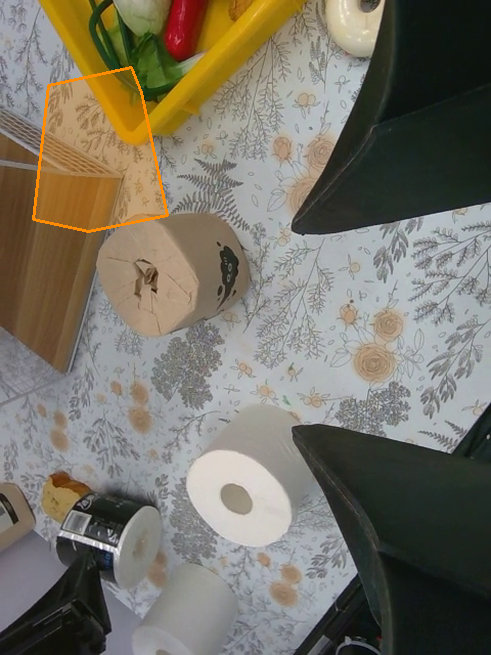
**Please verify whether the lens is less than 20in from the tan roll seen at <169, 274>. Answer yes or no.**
yes

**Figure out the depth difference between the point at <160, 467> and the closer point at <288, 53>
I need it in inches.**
~8.0in

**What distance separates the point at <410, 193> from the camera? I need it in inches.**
~4.1in

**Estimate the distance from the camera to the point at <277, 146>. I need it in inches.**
~15.0in

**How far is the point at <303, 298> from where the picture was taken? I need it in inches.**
~16.3in

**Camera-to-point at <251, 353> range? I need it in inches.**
~17.9in

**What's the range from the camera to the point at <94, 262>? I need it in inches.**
~19.7in

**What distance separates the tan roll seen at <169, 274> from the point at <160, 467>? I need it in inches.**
~13.1in

